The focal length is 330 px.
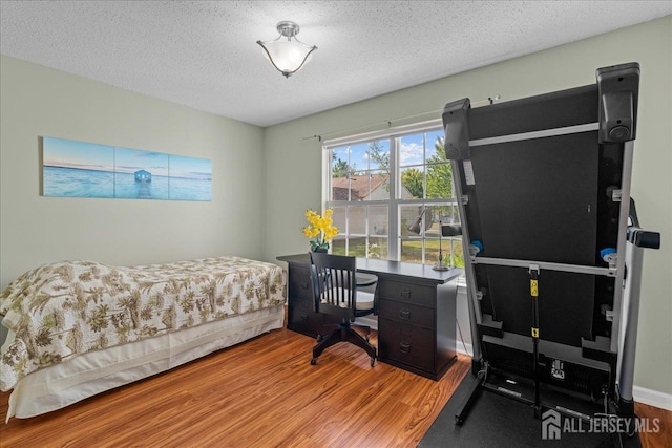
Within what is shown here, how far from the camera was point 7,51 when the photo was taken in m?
2.47

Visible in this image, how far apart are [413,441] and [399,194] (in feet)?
6.97

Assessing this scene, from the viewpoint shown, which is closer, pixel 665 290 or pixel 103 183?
pixel 665 290

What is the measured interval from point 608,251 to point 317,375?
196 centimetres

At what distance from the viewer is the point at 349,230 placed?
12.1 feet

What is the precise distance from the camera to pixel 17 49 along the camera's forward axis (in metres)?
2.44

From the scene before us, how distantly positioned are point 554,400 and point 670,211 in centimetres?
136

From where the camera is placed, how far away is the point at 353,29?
7.07ft

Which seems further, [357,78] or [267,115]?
[267,115]

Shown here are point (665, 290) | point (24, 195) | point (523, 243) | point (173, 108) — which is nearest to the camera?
point (523, 243)

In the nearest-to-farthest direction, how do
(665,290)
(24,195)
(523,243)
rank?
(523,243) < (665,290) < (24,195)

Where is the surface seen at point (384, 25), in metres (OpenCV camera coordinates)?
(0.32, -1.29, 2.11)

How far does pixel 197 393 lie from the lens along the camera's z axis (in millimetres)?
2203

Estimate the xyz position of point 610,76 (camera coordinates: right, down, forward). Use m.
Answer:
(1.01, -0.54, 1.20)

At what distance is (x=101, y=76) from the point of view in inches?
114

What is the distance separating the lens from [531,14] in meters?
1.97

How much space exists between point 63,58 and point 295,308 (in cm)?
291

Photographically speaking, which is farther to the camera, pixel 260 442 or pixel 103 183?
pixel 103 183

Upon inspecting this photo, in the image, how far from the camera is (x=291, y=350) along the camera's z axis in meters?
2.88

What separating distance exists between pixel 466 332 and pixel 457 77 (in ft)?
7.16

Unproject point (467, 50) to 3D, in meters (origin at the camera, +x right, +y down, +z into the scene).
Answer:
(0.98, -1.28, 2.41)

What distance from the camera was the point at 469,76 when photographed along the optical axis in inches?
107

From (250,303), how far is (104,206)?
1668 mm
